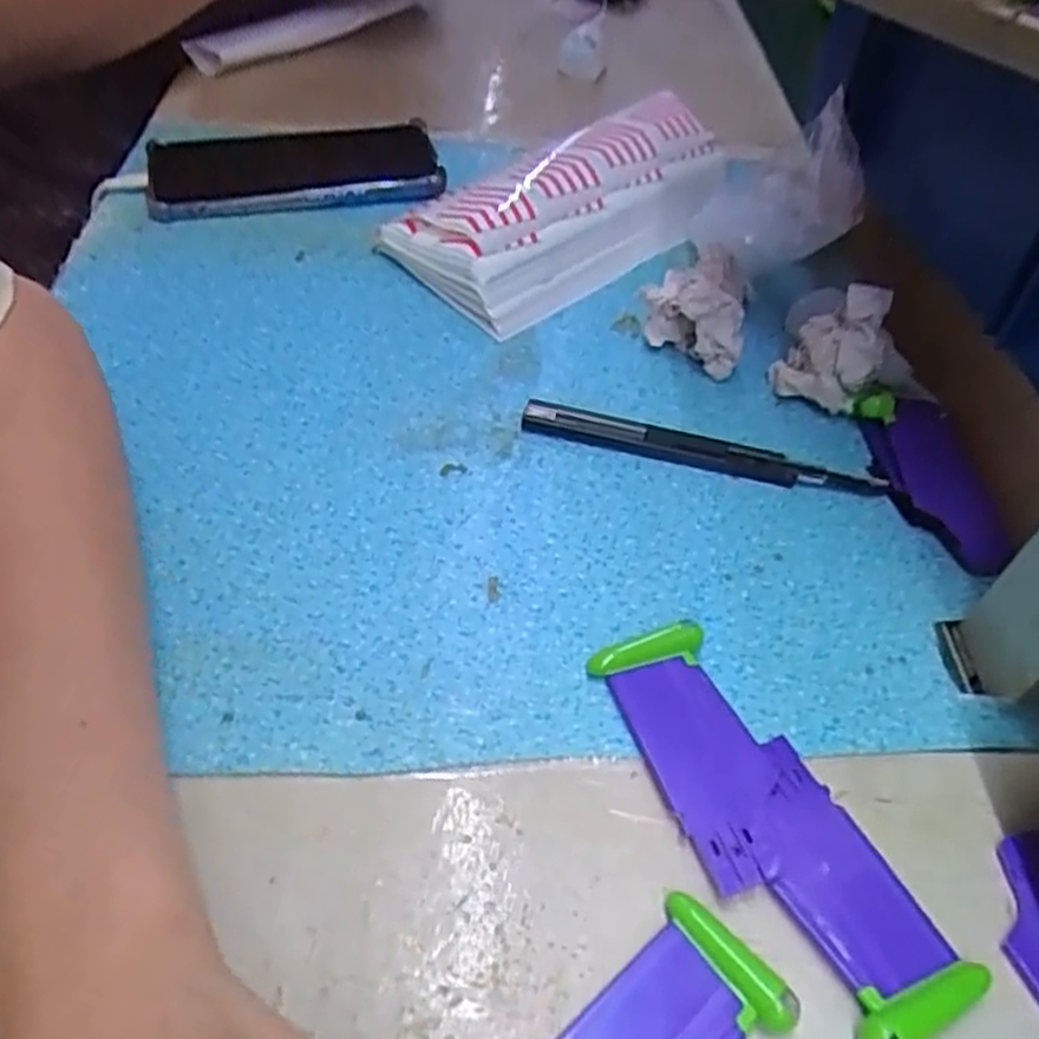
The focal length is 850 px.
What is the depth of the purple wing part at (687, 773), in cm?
28.8
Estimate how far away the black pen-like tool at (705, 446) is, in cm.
38.1
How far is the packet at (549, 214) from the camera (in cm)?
49.7
